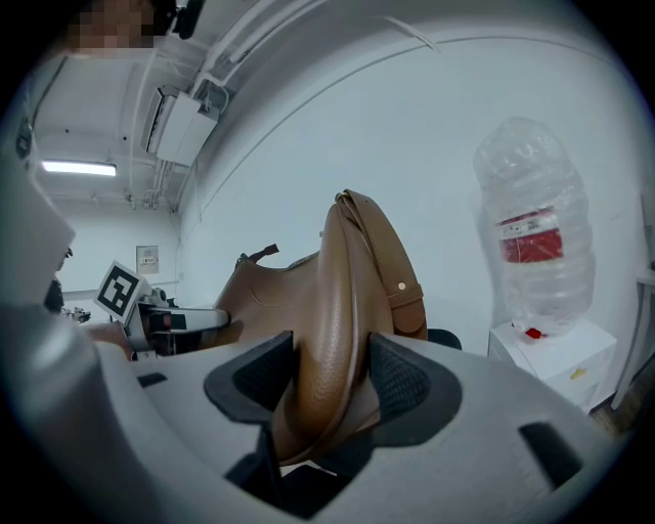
* **the brown leather seen at (333, 367) distance to camera (inches):** 3.1
* **pixel (400, 174) depth estimate (inches):** 19.4
* **pixel (258, 186) depth estimate (inches):** 36.4
* **sensor-to-pixel (434, 229) distance (inches):** 17.6
* **camera depth of pixel (214, 218) (inches):** 53.2
* **pixel (462, 335) distance to camera (inches):** 15.5
* **closest between pixel (244, 353) and pixel (202, 266):** pixel (244, 353)
